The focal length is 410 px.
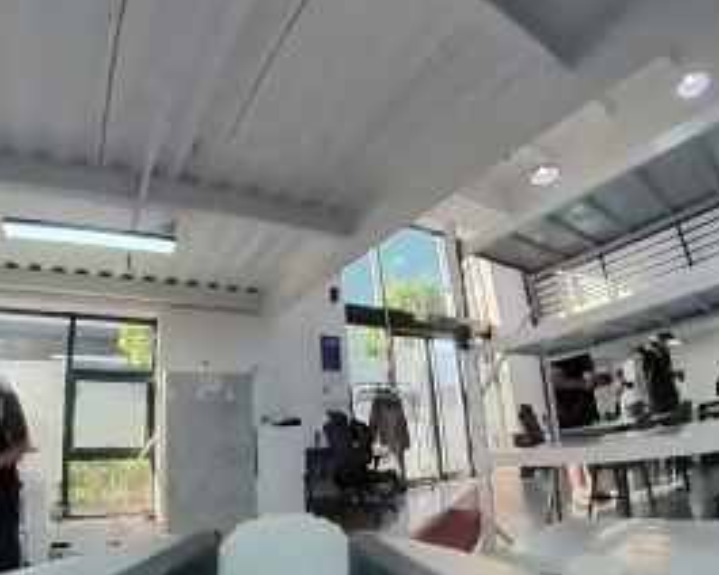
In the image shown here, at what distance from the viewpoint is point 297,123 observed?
7.853ft

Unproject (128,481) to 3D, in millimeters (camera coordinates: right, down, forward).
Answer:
(-2435, 2073, 3621)

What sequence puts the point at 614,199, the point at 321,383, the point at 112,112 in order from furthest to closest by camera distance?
the point at 321,383, the point at 112,112, the point at 614,199

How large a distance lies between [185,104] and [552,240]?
1984 mm

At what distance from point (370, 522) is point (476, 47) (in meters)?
4.006

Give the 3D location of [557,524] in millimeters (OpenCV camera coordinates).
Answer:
(941, 1044, 1640)

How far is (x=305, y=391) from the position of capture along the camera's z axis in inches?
191.89

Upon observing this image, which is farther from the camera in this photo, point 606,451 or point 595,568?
point 606,451

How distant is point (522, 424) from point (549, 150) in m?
4.829

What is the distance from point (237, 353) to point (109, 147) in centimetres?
289.3

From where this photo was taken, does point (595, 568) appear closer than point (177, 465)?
Yes

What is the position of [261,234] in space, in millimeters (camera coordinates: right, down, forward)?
(-866, -488, 3606)

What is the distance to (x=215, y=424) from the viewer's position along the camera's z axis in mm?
3703

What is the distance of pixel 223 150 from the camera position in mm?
2502

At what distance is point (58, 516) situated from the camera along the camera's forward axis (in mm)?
3038

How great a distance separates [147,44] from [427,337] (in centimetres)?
584.7

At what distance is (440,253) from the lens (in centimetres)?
774.9

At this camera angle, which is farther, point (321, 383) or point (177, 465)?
point (321, 383)

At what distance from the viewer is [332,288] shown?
5.689 metres

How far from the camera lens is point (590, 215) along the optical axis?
1.580 m

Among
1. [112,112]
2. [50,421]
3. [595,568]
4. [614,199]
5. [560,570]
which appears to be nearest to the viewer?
[595,568]

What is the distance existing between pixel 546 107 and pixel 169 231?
292.4cm

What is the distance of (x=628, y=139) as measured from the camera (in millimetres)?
6222
